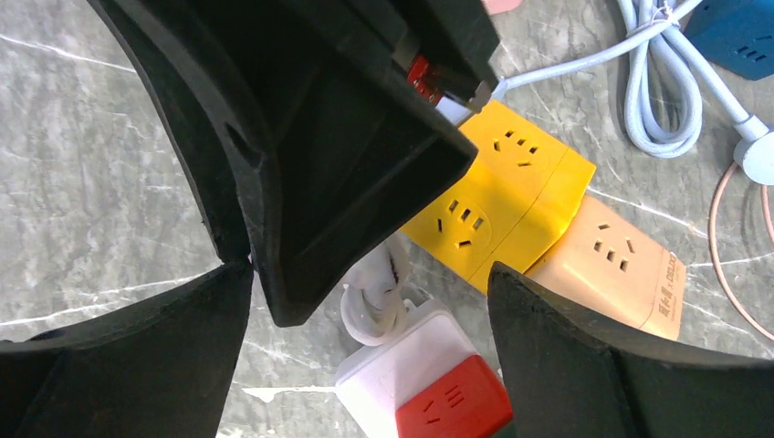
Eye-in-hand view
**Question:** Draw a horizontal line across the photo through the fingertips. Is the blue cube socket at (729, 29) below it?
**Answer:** no

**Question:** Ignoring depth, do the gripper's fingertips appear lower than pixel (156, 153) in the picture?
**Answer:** yes

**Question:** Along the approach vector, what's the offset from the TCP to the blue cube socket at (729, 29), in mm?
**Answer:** 167

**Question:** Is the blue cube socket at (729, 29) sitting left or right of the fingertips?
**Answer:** right

